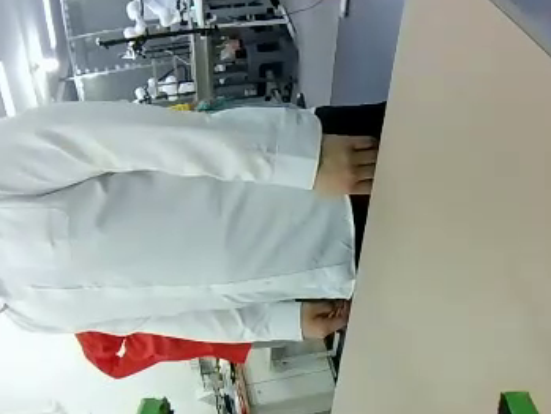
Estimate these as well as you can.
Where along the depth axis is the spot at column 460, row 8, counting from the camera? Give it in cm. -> 35.8 cm.
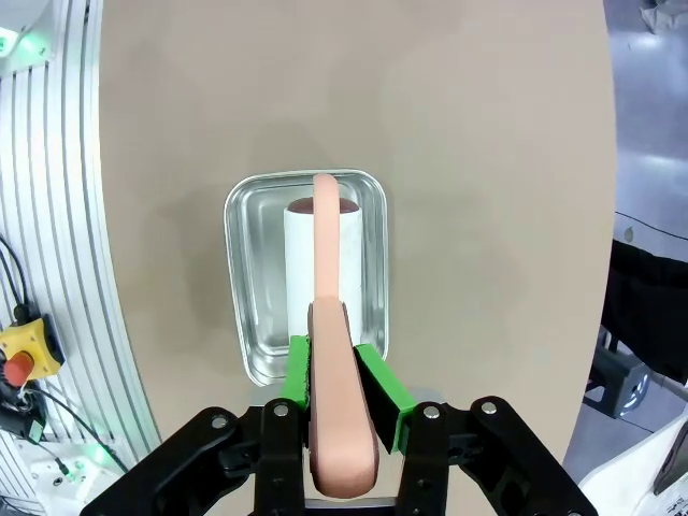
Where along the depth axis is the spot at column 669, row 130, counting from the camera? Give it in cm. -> 144.0 cm.
